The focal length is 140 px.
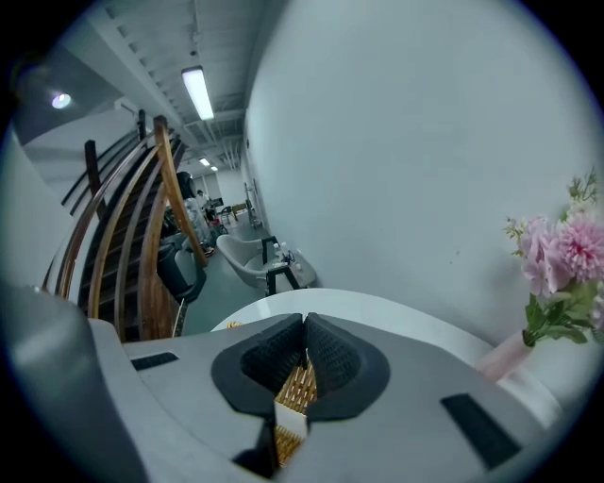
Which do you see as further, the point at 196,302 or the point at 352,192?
the point at 196,302

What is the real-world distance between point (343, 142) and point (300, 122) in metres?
0.356

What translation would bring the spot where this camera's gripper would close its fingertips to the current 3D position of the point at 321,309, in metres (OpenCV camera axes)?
(0.048, 0.110, 0.233)

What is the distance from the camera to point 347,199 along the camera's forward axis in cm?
49.3

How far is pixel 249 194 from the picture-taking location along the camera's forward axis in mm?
3547

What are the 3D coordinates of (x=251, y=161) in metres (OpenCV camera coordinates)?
(-1.018, -1.578, 2.423)

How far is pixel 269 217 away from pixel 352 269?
1914 millimetres

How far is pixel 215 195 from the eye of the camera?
359.6 cm

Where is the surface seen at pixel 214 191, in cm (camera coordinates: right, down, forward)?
(-255.0, -151.5, 353.5)

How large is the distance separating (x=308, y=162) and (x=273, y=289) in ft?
2.339

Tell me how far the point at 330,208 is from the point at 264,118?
121.6cm

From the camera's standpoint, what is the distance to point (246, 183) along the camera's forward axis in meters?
3.339

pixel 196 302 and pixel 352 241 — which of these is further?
pixel 196 302

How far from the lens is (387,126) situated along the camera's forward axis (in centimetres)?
26.2

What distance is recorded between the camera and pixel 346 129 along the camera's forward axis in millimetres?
377

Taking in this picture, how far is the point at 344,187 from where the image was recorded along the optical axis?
1.592 feet

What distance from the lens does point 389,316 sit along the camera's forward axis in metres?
0.283

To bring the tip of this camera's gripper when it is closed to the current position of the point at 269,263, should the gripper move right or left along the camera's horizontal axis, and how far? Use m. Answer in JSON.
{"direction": "left", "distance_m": 0.297}

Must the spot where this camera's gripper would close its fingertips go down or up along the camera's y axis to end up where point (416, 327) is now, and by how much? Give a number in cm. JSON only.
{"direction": "down", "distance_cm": 12.8}

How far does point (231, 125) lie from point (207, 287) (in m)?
3.257

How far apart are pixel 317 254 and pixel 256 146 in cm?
180.7

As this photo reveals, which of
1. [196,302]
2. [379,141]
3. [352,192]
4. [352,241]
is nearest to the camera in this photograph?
[379,141]

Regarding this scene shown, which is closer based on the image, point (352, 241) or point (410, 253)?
point (410, 253)

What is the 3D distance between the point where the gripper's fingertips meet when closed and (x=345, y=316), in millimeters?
255

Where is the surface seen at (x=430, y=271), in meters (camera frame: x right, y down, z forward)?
(0.305, 0.065, 0.280)

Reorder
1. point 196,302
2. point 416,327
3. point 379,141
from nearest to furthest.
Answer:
1. point 416,327
2. point 379,141
3. point 196,302

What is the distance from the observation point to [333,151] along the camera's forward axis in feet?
1.543
